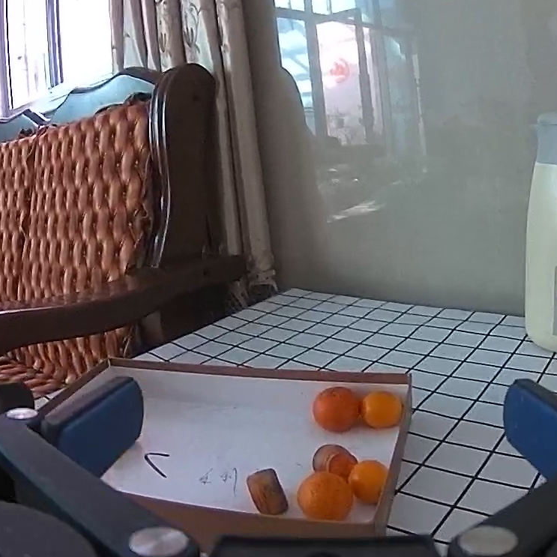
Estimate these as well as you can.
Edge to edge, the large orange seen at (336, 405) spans 4 centimeters.
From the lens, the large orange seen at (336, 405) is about 49 centimeters away.
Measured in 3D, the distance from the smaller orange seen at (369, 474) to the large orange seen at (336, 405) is 11 centimeters.
